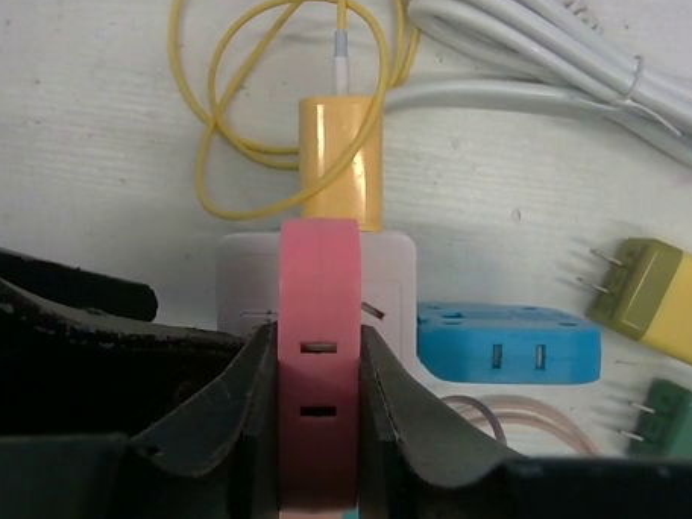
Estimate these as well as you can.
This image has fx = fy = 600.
What depth does the camera see the spot at <421, 22> at? Use a full sentence. Relative to the camera, the spot at <421, 22> sits at a depth of 255 millimetres.
Please compute the straight-line distance between the spot at <108, 484> and the spot at <140, 78>. Use a full sentence. The Euclidean distance from the spot at <108, 484> to the spot at <140, 78> measures 246 millimetres.
Say the depth of the spot at <537, 372>. Use a full sentence. The camera sees the spot at <537, 372> at a depth of 177 millimetres.
